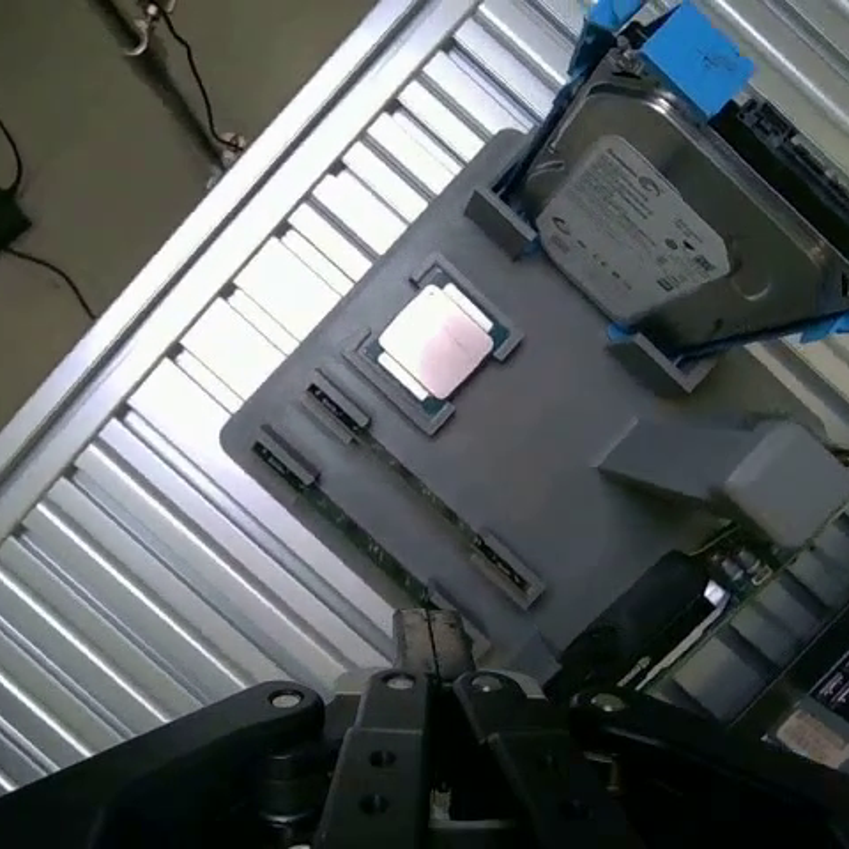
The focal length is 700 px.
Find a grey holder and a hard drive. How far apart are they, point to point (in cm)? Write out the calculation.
Grey holder: pixel (568, 443), depth ≈ 33.5 cm
Hard drive: pixel (653, 220), depth ≈ 23.2 cm
Gap in the image plane ≈ 7.6 cm
Depth gap = 33.5 − 23.2 = 10.3 cm
Total distance = √(gap in the image plane² + depth gap²) = √(7.6² + 10.3²) = 12.8 cm
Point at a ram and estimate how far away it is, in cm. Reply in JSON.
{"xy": [375, 545], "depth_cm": 33.7}
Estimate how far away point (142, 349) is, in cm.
34.1
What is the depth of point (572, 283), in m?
0.333
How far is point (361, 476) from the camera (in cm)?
33.7
